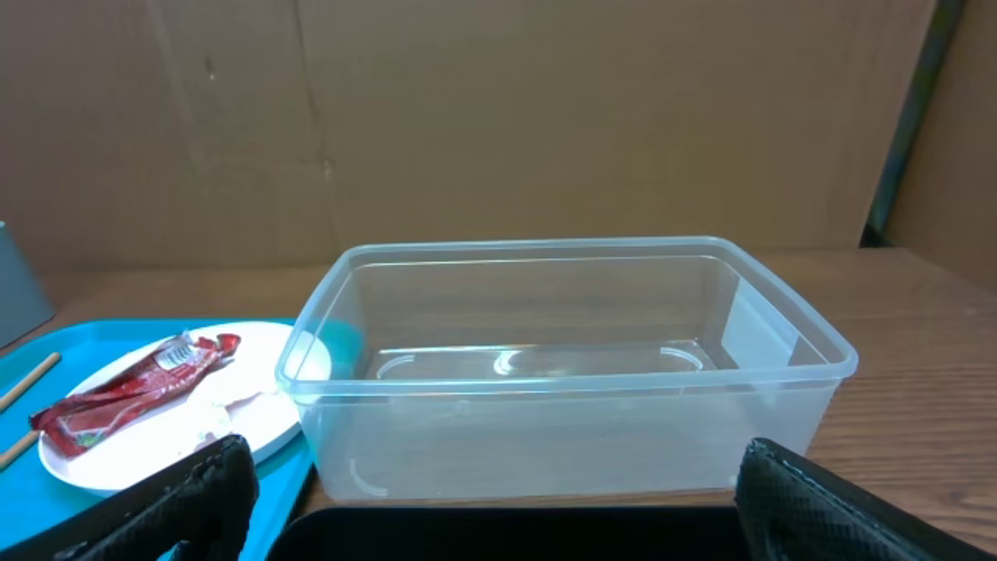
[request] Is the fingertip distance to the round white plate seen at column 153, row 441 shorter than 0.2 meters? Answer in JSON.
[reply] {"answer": false}
